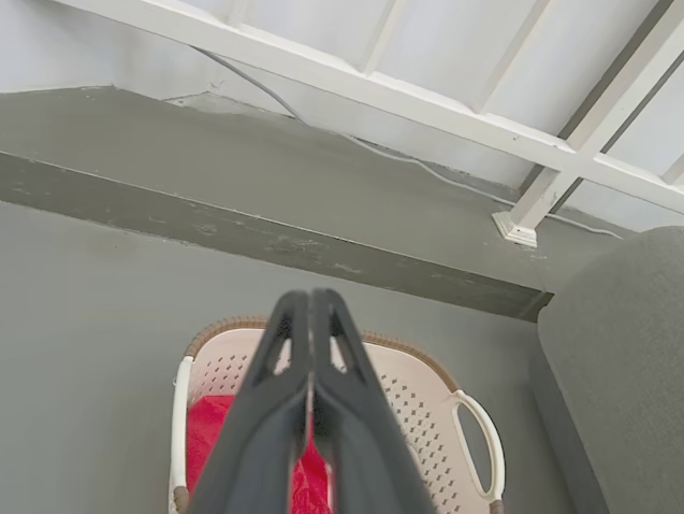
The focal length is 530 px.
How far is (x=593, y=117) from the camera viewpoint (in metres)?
0.873

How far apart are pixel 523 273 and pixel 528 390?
20.4 centimetres

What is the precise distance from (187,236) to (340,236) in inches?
8.68

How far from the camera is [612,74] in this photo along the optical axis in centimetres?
107.9

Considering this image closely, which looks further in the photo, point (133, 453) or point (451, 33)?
point (451, 33)

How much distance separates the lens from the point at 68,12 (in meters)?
0.684

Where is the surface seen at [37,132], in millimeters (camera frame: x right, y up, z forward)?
(-403, 166, 662)

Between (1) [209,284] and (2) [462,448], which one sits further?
(1) [209,284]

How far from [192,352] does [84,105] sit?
1.674 feet

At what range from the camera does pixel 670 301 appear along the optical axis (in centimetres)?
57.5

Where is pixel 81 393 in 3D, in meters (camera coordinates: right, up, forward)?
(-0.268, -0.140, 0.510)

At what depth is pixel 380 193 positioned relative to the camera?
35.98 inches

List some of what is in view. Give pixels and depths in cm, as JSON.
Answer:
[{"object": "basket", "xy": [436, 424], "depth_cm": 54.2}]

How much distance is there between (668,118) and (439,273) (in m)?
0.621

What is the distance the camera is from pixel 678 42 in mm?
783

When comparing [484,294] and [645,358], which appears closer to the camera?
[645,358]

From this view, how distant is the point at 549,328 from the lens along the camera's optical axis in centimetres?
71.4

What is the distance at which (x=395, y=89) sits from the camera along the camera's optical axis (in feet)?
2.501
